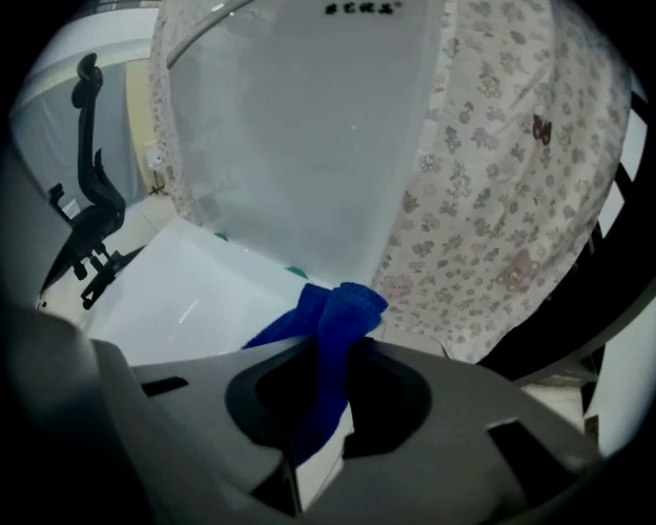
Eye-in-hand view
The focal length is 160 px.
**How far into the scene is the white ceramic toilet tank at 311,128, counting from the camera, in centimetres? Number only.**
9.7

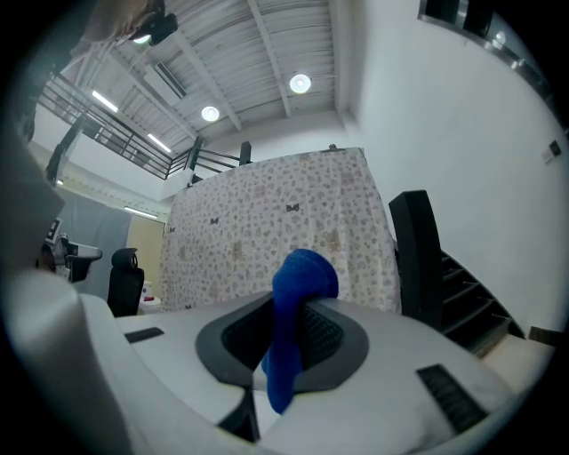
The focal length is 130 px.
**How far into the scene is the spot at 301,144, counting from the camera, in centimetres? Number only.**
323.8

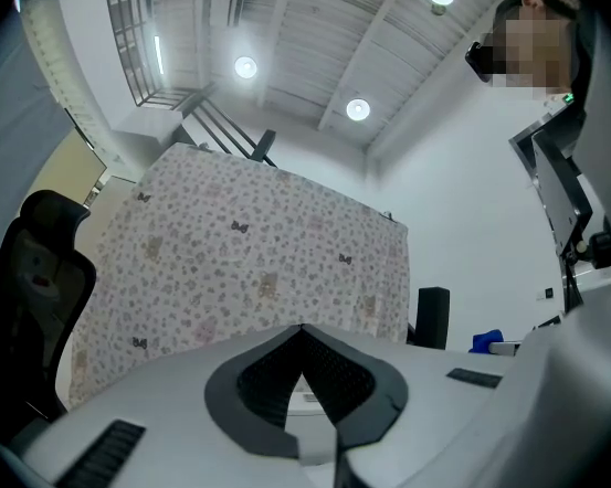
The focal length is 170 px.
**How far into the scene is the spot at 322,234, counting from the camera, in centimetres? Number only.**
92.4

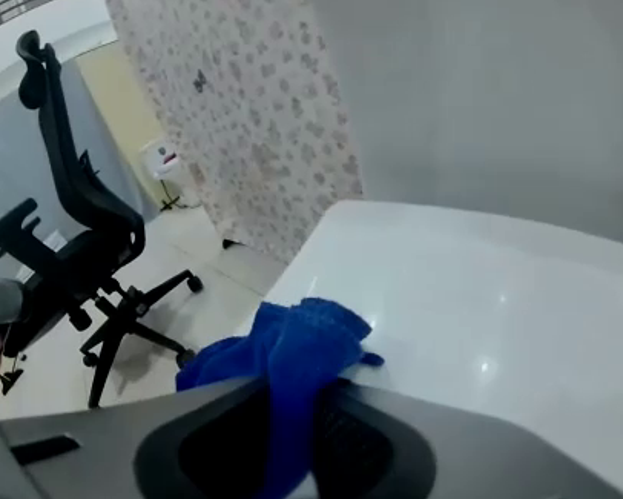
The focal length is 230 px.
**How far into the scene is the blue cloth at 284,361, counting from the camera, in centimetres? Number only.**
8.5

